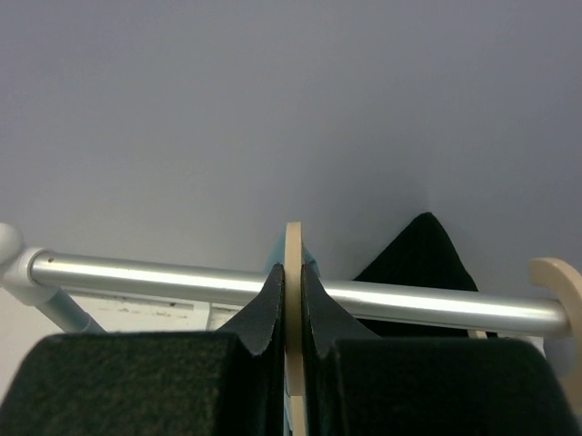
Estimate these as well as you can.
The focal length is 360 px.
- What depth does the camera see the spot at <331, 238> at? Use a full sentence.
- Judging by eye, the spot at <331, 238> is 50.9 cm from the camera.
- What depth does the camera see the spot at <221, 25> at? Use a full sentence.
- Judging by eye, the spot at <221, 25> is 31.6 cm from the camera.
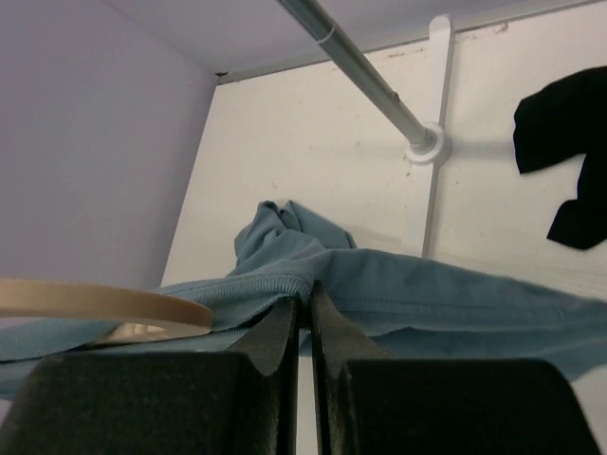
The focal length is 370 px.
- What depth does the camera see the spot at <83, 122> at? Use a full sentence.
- Judging by eye, the spot at <83, 122> is 75.3 cm from the camera.
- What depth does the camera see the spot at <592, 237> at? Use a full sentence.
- Judging by eye, the spot at <592, 237> is 36.5 cm from the camera.
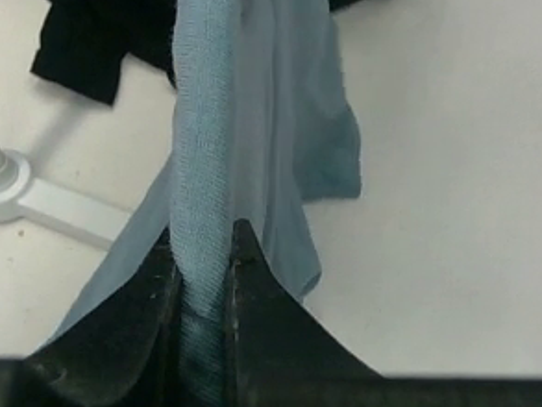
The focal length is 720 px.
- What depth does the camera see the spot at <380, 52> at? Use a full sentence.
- Judging by eye, the spot at <380, 52> is 68.9 cm from the camera.
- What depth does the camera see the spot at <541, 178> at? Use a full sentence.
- Judging by eye, the spot at <541, 178> is 61.4 cm from the camera.
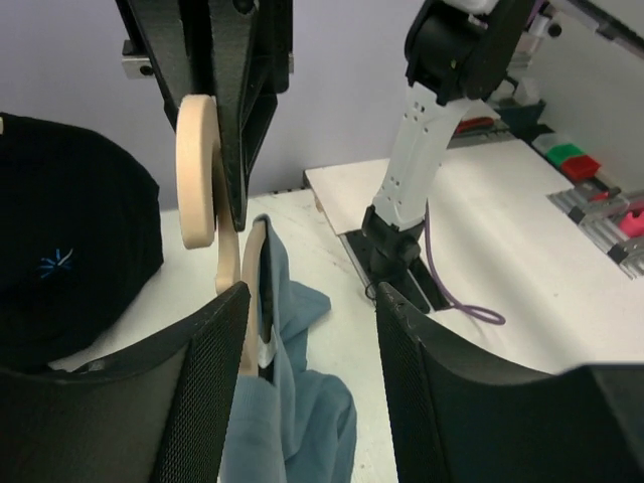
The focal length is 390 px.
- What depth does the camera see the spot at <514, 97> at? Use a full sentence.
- Judging by eye, the spot at <514, 97> is 274.7 cm from the camera.
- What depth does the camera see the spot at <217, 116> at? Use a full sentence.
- Judging by eye, the spot at <217, 116> is 14.1 cm from the camera.
